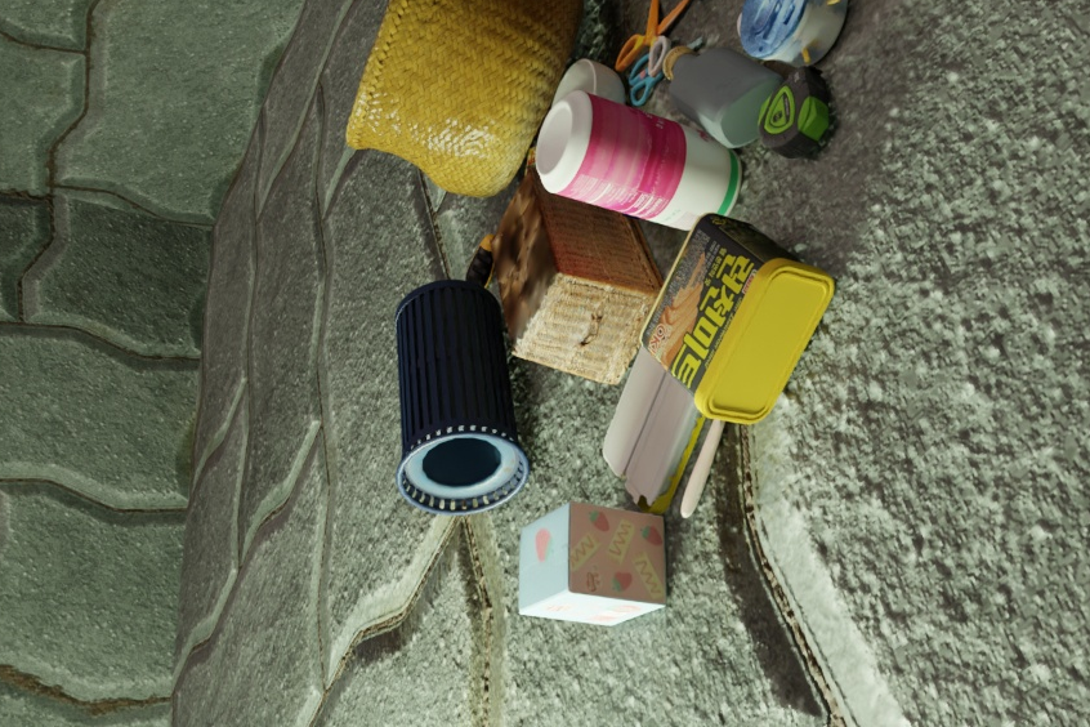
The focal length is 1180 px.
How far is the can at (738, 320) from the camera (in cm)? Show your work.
Edge pixels: (785, 249), (697, 409)
Actual size across the line of sight ≈ 13.9 cm
Size in pixels = √((785 - 697)² + (409 - 249)²) = 183 px
Depth = focal length · actual size / size in pixels = 1180 · 13.9 / 183 = 89.6 cm
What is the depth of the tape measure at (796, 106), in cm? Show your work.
Edge pixels: (797, 67), (797, 158)
Actual size across the line of sight ≈ 7.2 cm
Size in pixels = 158 - 67 = 91 px
Depth = focal length · actual size / size in pixels = 1180 · 7.2 / 91 = 93.4 cm
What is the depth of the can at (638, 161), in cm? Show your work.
Edge pixels: (538, 134), (738, 193)
Actual size across the line of sight ≈ 17.9 cm
Size in pixels = √((738 - 538)² + (193 - 134)²) = 209 px
Depth = focal length · actual size / size in pixels = 1180 · 17.9 / 209 = 101.1 cm
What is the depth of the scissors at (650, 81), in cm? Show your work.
Edge pixels: (697, 37), (630, 105)
Actual size across the line of sight ≈ 9.6 cm
Size in pixels = √((697 - 630)² + (105 - 37)²) = 95 px
Depth = focal length · actual size / size in pixels = 1180 · 9.6 / 95 = 119.2 cm
